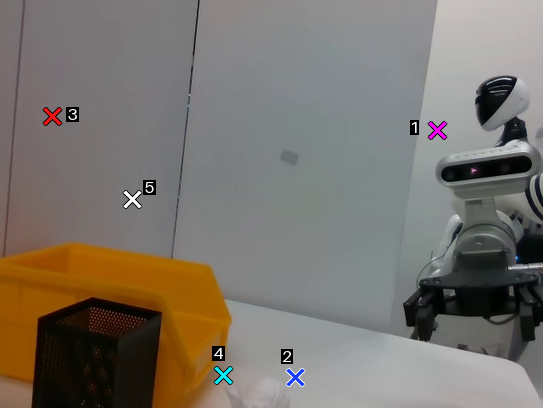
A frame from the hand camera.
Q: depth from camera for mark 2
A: 62.0 centimetres
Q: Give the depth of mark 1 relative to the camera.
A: 264.2 centimetres
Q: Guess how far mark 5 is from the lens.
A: 78.8 centimetres
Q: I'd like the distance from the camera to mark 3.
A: 59.1 centimetres
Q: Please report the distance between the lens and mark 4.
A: 60.3 centimetres
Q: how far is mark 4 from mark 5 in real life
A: 31.7 centimetres
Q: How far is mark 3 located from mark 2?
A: 41.5 centimetres
